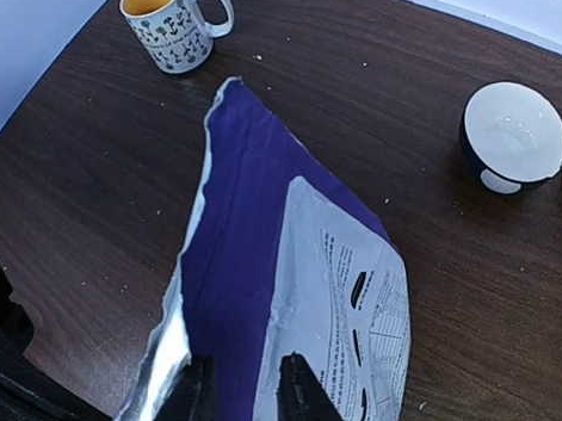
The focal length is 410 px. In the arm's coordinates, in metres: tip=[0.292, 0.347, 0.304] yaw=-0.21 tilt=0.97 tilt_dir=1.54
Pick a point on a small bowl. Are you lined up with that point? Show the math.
Small bowl: pixel (513, 140)
Where the gripper would land if lowered vertically: (246, 371)
Gap right in the picture ≈ 0.223 m
Gap up in the picture ≈ 0.195 m
Picture right, in the arm's axes = (cos(yaw), sin(yaw)) = (cos(-0.21), sin(-0.21)) = (0.978, -0.208)
Picture up, in the arm's axes = (-sin(yaw), cos(yaw)) = (0.208, 0.978)
Move = gap right * picture right + gap up * picture up = 0.223 * (0.978, -0.208) + 0.195 * (0.208, 0.978) = (0.259, 0.144) m
Goal = tip + move = (0.292, 0.347) + (0.259, 0.144) = (0.551, 0.491) m
Distance to move = sqrt(0.259^2 + 0.144^2) = 0.296 m
Lined up (within 0.02 m)? 0.296 >= 0.02, so no
